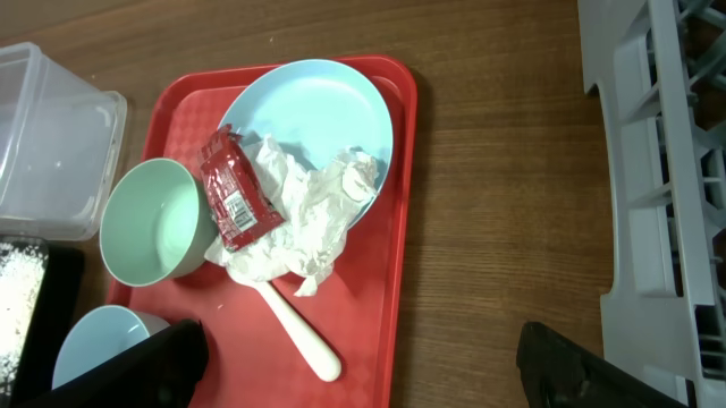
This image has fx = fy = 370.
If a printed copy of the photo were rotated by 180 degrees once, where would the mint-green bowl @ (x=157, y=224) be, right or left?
Right.
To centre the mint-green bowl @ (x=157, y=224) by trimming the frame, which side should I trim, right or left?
Right.
